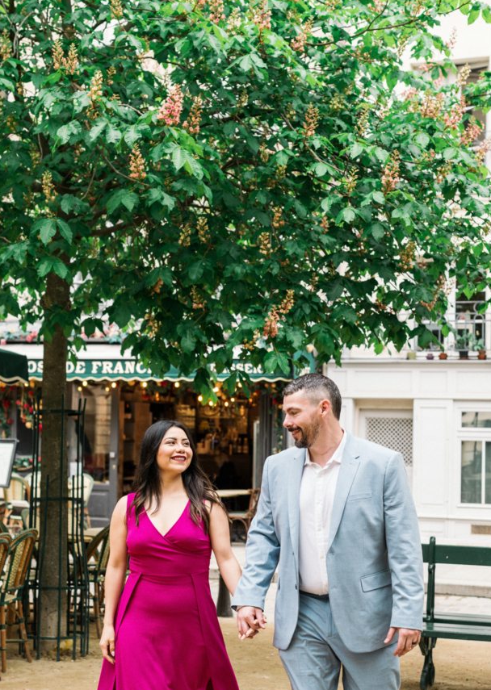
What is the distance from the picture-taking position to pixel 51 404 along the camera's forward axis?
10.0 m

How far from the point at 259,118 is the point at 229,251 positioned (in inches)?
52.4

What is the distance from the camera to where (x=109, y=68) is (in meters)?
8.64

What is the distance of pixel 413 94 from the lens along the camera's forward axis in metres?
10.4

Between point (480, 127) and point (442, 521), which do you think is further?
point (442, 521)

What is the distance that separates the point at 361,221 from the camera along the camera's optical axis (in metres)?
8.84

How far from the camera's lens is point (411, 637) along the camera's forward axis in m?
4.44

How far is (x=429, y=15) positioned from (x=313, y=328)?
3296 mm

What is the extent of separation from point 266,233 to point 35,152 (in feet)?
6.24

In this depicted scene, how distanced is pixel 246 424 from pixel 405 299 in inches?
547

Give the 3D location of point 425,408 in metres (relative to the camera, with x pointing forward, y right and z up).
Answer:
(20.28, 3.31, -1.17)

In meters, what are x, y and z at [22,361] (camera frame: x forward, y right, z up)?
(12.75, -2.57, -0.19)

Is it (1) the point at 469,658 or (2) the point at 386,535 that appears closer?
(2) the point at 386,535

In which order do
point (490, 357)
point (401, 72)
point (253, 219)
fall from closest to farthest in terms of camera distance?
point (253, 219) < point (401, 72) < point (490, 357)

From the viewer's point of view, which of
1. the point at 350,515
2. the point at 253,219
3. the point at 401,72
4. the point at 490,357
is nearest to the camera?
the point at 350,515

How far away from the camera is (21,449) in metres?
23.6

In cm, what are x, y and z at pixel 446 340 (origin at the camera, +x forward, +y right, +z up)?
(2050, 374, 8)

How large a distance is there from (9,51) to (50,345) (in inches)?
112

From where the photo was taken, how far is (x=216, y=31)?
788cm

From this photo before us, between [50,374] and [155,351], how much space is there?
5.54 feet

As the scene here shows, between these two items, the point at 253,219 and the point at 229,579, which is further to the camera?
the point at 253,219

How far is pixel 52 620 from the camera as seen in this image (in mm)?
10016

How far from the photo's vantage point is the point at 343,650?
462 centimetres
